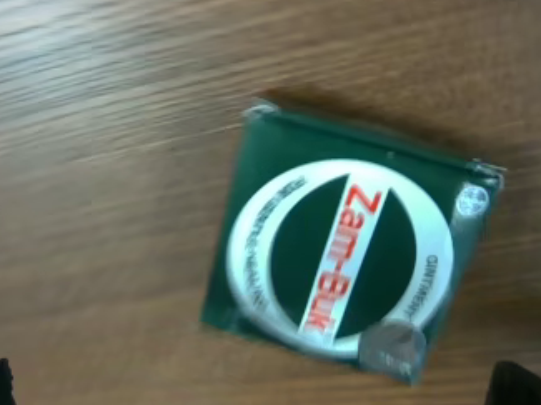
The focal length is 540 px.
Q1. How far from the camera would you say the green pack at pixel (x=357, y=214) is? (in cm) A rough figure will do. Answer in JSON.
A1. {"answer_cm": 13}

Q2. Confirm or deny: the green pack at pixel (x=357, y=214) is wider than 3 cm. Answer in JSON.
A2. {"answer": true}

